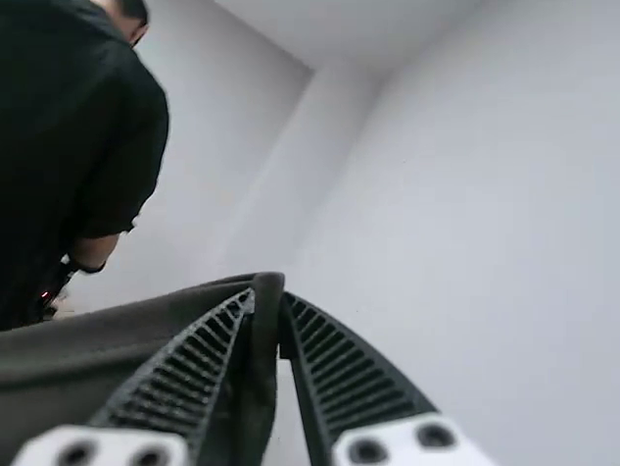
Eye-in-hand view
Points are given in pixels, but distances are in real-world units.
direct distance the spot at 337,80–the spot at 314,227: 25.3 inches
3D distance between the spot at 407,45 and the spot at 406,328: 47.3 inches
viewer distance to the spot at 337,80: 70.6 inches
the spot at 576,172 distance from lens: 27.5 inches
deeper object, the spot at 406,328 vs the spot at 314,227: the spot at 314,227
the spot at 108,157 camera depth: 30.6 inches
depth of the spot at 543,453: 20.3 inches
measured depth of the spot at 407,45: 65.0 inches
